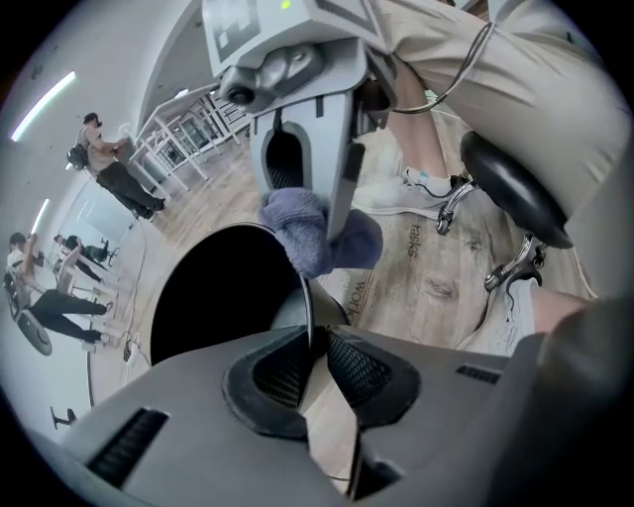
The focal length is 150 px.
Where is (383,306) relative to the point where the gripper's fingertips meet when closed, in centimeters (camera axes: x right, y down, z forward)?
(13.4, 6.0, 18.6)

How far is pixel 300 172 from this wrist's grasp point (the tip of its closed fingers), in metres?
0.127

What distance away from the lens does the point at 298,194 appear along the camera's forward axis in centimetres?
7.8

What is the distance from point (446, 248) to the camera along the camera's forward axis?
0.308 meters

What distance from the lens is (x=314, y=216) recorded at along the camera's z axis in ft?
0.257

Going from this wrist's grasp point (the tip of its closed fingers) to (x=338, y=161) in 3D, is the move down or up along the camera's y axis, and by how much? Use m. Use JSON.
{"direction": "up", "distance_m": 0.104}

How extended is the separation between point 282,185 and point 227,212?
27.92 inches

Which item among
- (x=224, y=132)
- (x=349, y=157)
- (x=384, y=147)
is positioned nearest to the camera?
(x=349, y=157)

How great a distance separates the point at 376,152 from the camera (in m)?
0.594

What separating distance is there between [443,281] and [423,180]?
24.2 cm

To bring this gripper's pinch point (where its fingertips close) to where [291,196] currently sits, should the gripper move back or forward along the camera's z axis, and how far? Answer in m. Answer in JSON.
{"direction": "back", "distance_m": 0.033}

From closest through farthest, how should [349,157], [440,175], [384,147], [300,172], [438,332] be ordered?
[349,157], [300,172], [438,332], [440,175], [384,147]

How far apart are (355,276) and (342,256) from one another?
0.763 feet

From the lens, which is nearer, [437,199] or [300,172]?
[300,172]

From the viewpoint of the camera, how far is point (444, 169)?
10.65 inches

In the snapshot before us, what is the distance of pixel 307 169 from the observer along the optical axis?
88 millimetres

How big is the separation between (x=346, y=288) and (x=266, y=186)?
282 millimetres

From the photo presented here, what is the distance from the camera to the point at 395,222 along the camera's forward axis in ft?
1.261

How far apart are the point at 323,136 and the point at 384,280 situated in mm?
319

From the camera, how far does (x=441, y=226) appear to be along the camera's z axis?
1.032 feet

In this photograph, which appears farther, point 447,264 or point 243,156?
point 243,156

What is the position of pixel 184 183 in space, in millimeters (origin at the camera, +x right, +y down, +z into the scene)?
(-1717, -907, 1444)

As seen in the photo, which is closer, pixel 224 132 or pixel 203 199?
pixel 203 199

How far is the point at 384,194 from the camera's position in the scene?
379 millimetres

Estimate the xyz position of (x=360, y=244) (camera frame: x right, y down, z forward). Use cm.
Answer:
(4.0, -0.9, 13.7)

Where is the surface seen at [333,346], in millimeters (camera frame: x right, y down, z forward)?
(11, 64, 93)

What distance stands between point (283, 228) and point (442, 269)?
377 mm
